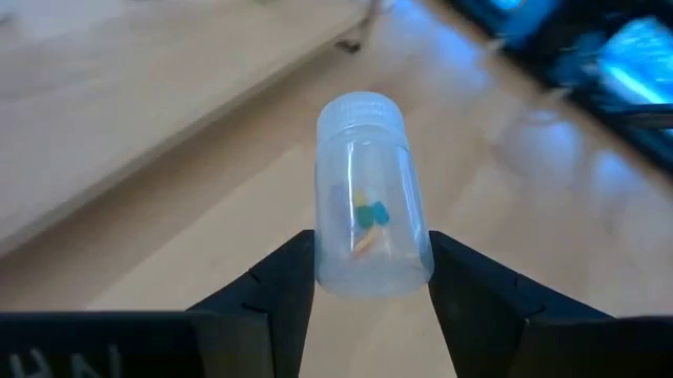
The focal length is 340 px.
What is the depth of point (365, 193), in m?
0.095
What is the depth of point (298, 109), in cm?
31.1
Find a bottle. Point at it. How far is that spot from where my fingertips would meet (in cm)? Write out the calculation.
Where the fingertips would meet: pixel (371, 251), depth ≈ 11.0 cm
Bottle: pixel (374, 263), depth ≈ 8.6 cm
Forward = object depth - fingertip depth = 8.6 - 11.0 = -2.4 cm
Right of the fingertips ≈ -0.1 cm
Down from the fingertips ≈ -0.1 cm
Straight-line distance = √(forward² + right² + down²) = √((-2.4)² + (-0.1)² + (-0.1)²) = 2.4 cm
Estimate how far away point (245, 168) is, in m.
0.265
